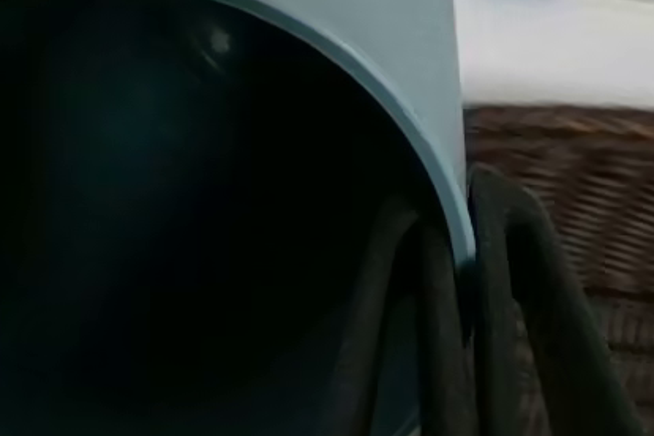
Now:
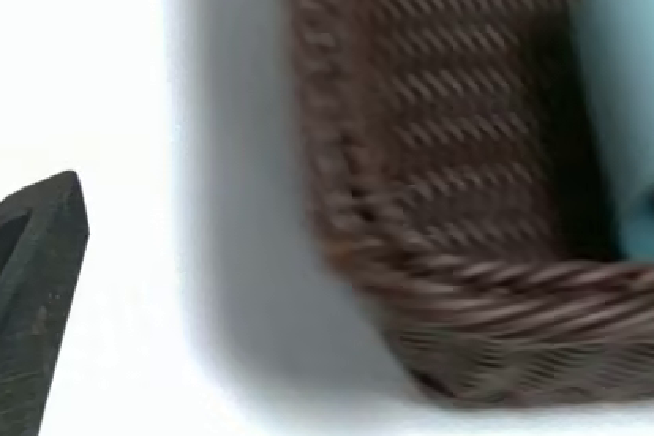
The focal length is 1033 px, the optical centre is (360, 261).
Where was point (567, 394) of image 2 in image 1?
out of view
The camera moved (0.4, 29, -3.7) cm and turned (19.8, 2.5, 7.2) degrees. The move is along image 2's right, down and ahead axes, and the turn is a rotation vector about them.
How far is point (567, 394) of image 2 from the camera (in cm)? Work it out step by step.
Match in image 1: out of view, so can't triangulate
Estimated depth ≈ 30.6 cm
